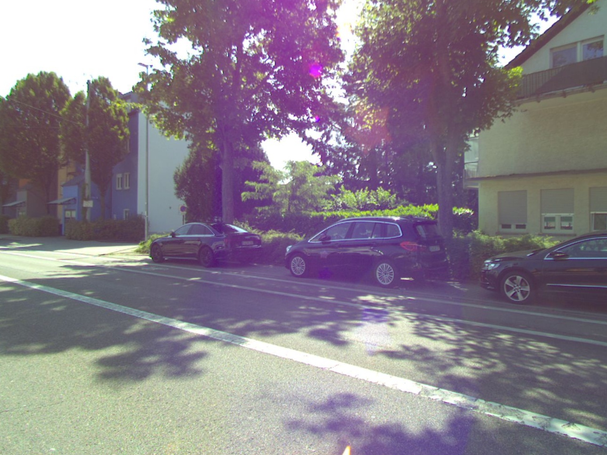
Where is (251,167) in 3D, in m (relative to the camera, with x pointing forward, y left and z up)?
(25.66, 2.84, 3.22)

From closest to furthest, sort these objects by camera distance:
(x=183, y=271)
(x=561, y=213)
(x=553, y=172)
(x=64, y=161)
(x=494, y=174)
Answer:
1. (x=183, y=271)
2. (x=553, y=172)
3. (x=561, y=213)
4. (x=494, y=174)
5. (x=64, y=161)

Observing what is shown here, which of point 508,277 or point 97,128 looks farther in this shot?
point 97,128

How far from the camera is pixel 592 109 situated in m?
16.9

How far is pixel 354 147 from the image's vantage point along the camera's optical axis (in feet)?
118

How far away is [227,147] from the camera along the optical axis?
20.1 metres

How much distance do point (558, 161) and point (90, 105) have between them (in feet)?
95.5

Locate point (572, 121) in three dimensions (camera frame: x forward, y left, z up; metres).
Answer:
(17.39, -10.22, 3.90)

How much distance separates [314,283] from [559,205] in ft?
37.7

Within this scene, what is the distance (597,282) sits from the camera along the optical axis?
7913mm

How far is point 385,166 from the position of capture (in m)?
39.9

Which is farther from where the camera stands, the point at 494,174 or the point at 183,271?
the point at 494,174

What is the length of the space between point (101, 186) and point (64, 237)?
23.6 ft

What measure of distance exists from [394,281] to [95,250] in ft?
64.9

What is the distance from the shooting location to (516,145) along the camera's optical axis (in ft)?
62.6

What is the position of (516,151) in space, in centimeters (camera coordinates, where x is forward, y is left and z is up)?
(1909, -883, 305)

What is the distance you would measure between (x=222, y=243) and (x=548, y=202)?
1269 cm

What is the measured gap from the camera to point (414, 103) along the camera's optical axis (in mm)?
11824

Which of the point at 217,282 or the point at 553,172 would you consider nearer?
the point at 217,282

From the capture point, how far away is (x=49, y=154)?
41.9m

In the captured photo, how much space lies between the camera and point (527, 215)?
18.9 m

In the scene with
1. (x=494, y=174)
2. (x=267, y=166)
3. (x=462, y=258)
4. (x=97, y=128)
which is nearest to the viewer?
(x=462, y=258)

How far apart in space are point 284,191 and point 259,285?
1253 cm
